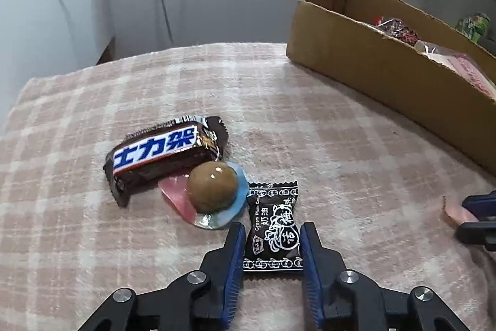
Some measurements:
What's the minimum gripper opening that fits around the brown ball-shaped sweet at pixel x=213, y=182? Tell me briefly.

I'd put it at 2.6 centimetres.

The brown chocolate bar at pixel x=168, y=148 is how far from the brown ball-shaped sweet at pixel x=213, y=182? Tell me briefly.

Roughly 3.3 centimetres.

